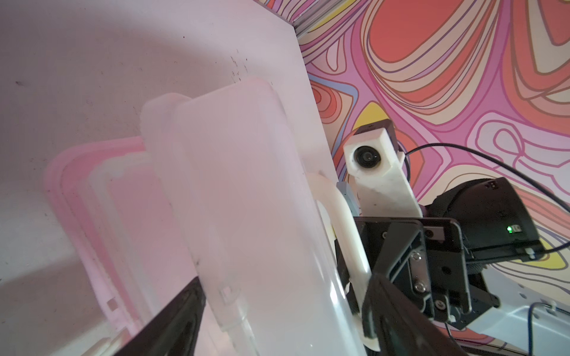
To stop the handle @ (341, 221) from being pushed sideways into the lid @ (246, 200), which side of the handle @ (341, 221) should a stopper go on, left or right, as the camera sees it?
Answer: left
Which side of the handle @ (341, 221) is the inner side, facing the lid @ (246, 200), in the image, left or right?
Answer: left
